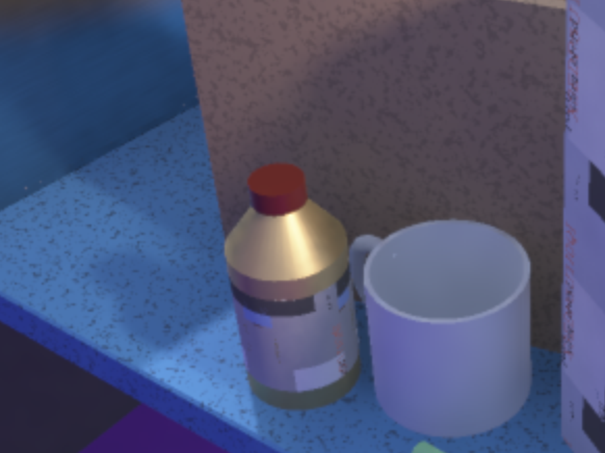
Please report the distance between the lens and point (x=418, y=321). [millimeters] Answer: around 704 millimetres
closer one? the bottle seen at (x=292, y=294) / the laptop seen at (x=28, y=50) Answer: the bottle
Which object, point (x=208, y=119) or point (x=510, y=9), has more distance to the camera? Answer: point (x=208, y=119)
How far is the laptop seen at (x=28, y=50) located from point (x=346, y=109)? [millimeters] Answer: around 253 millimetres
If you measured straight from the bottle seen at (x=292, y=294) to point (x=208, y=119) with a ruler, what would you get? [millimeters] Answer: around 145 millimetres
